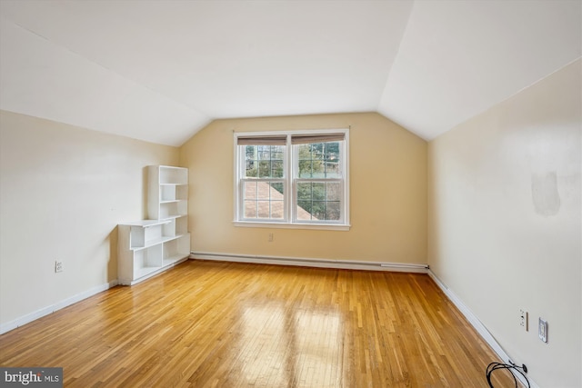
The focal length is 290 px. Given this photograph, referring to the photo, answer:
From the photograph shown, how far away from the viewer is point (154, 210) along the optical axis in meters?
4.28

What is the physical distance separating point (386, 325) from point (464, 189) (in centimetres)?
153

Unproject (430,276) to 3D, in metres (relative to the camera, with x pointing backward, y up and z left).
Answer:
(-4.02, -1.15, -1.93)

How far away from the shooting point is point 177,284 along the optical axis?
372 cm

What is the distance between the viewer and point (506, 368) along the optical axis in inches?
77.6

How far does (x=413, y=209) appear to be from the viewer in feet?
13.8

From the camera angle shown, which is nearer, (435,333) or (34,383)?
(34,383)

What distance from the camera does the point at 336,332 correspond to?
8.25ft

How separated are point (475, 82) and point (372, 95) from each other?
4.93ft

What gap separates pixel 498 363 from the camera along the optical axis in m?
2.03

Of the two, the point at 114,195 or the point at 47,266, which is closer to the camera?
the point at 47,266

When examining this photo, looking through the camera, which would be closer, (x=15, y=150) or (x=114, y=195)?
(x=15, y=150)

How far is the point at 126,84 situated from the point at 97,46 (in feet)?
2.50

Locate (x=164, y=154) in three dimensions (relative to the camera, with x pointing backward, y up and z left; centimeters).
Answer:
(-460, 63, 201)

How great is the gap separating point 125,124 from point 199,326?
2.60m

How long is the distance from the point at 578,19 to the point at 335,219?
354cm

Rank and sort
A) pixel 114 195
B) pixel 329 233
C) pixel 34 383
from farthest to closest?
pixel 329 233 > pixel 114 195 > pixel 34 383

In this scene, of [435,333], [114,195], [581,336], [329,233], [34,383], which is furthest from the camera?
[329,233]

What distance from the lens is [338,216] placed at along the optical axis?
453cm

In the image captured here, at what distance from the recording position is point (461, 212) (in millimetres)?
2955

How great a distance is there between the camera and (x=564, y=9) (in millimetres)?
1237

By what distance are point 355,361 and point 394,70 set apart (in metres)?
2.50

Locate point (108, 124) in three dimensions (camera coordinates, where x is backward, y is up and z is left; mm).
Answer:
(-3439, 820, 2162)
